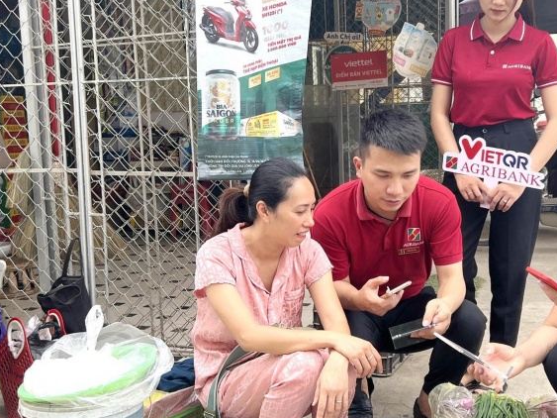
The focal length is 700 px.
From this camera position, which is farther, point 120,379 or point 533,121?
point 533,121

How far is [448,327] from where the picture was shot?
258cm

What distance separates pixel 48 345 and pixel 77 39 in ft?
4.73

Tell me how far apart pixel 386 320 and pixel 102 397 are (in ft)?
3.68

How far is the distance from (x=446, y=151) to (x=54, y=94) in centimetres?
208

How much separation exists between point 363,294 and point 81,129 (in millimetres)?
1747

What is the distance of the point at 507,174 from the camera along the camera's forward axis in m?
2.80

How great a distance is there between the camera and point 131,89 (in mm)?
4734

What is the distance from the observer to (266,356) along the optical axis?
92.4 inches

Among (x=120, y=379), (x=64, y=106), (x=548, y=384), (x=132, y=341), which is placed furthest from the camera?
(x=64, y=106)

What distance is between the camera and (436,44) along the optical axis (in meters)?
5.71

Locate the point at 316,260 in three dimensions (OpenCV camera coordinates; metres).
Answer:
(0.14, 0.18, 2.50)

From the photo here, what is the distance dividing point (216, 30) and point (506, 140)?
1.36m

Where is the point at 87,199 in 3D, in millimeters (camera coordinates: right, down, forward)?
(-930, -44, 3557)

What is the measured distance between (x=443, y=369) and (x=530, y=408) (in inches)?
17.6

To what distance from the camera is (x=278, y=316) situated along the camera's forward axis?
8.11 feet

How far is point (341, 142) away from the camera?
23.4ft

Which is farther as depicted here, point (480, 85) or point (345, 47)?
point (345, 47)

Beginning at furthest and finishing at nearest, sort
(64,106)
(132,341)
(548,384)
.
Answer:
1. (64,106)
2. (548,384)
3. (132,341)

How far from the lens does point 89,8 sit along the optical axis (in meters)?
3.73

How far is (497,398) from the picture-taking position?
220 cm

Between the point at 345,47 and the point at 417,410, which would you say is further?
the point at 345,47

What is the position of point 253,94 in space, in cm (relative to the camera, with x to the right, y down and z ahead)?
(-11, -51, 318)
